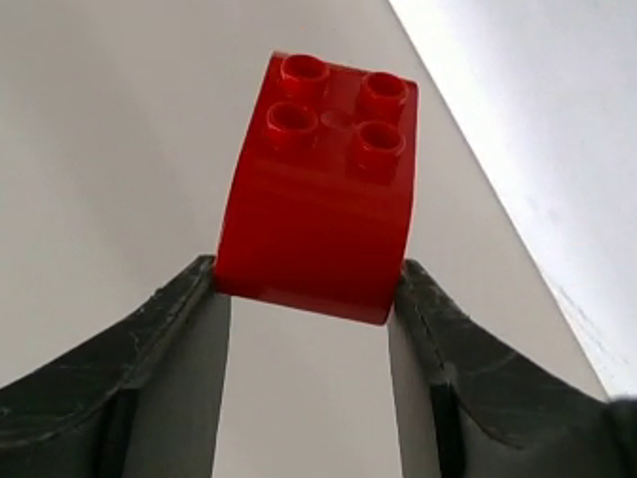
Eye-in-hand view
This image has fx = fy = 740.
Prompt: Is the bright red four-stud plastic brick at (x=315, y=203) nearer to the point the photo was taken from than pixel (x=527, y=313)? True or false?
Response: true

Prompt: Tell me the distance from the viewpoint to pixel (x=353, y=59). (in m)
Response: 0.562 metres from the camera.

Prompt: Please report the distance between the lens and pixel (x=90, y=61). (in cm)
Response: Estimated at 51.6 centimetres.

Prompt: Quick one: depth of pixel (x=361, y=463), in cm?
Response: Depth: 57.8 centimetres.

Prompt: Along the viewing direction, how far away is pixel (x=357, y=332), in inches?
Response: 22.5 inches or so.

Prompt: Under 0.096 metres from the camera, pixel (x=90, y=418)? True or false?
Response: true

